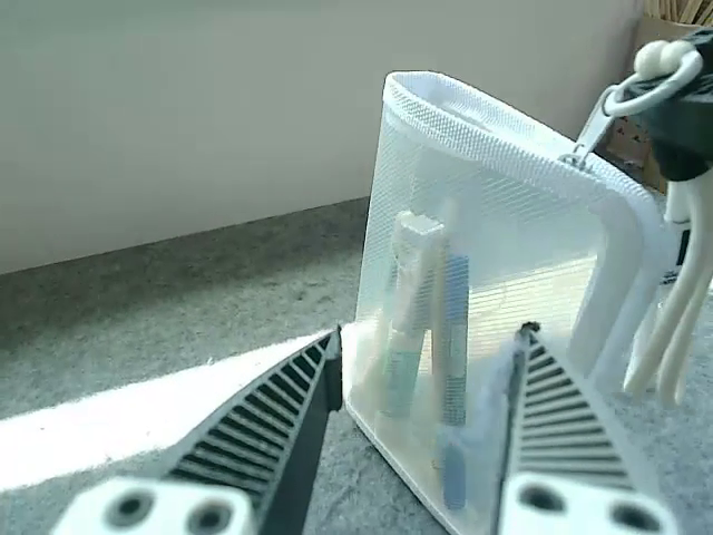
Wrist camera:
Work out how much farther the surface at [626, 48] lies from the camera than the surface at [128, 166] does. Use m.

Something like 0.125 m.

Work out how much farther the surface at [611, 143] lies from the camera than the surface at [130, 122] does. Use m.

Something like 0.163 m.

Work out how much farther the surface at [390, 50] lies from the camera than the surface at [580, 390] does. Use m.

Something like 0.382 m.

Camera distance of the surface at [241, 453], in m?

It's roughly 0.088 m from the lens.

How far are the surface at [390, 50] and the surface at [241, 453] from each other, in m?

I'd say 0.463 m.

